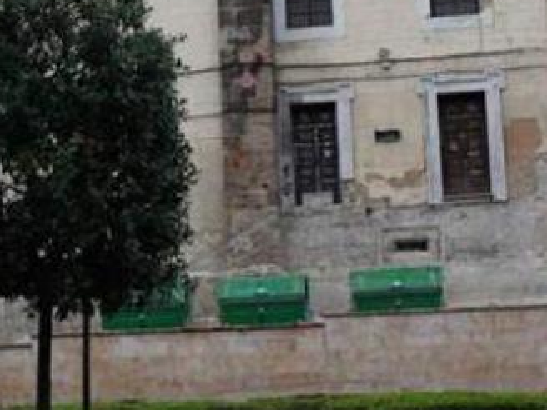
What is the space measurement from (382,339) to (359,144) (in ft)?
24.6

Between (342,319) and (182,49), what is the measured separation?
8807 millimetres

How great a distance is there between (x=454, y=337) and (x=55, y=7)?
423 inches

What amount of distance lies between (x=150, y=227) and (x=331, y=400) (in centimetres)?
793

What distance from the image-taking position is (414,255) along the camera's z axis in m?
26.0

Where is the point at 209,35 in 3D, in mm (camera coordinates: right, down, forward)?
(-1200, -3144, 26642)

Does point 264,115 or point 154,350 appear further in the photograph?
point 264,115

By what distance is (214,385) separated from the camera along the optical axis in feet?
64.0

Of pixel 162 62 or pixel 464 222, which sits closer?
pixel 162 62

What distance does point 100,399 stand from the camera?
1972 centimetres

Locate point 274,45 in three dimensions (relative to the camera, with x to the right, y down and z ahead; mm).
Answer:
(1, -2953, 26701)

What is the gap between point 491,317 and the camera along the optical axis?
19439 mm

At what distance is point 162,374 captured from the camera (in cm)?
1962

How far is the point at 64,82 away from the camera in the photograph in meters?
9.76

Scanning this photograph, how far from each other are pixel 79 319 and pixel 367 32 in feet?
27.0

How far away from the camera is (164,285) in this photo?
1061 centimetres

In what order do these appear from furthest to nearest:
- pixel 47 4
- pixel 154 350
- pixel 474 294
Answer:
pixel 474 294
pixel 154 350
pixel 47 4

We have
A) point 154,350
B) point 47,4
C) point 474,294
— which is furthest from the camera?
point 474,294

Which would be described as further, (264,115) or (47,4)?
(264,115)

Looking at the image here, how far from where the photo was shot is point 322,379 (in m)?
19.4

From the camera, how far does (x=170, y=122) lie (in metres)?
10.2

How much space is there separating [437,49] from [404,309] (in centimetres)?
635

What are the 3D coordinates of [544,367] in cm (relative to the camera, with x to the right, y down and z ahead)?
(348, 210, 1930)
